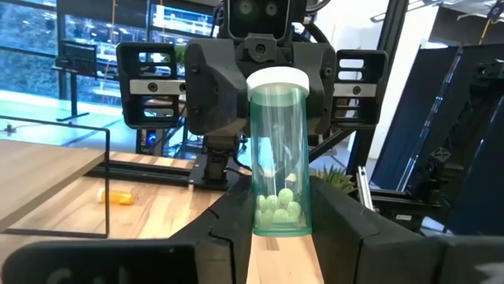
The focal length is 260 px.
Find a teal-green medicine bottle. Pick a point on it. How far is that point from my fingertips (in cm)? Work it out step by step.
Where the fingertips would meet: at (278, 189), depth ≈ 11.0 cm
Teal-green medicine bottle: at (279, 84), depth ≈ 9.6 cm
Forward = object depth − fingertip depth = 9.6 − 11.0 = -1.4 cm
Right of the fingertips ≈ -0.1 cm
Down from the fingertips ≈ -4.2 cm
Total distance = √(forward² + right² + down²) = √((-1.4)² + (-0.1)² + (-4.2)²) = 4.4 cm
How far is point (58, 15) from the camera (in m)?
3.335
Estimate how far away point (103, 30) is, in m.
3.436
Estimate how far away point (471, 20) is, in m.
3.547
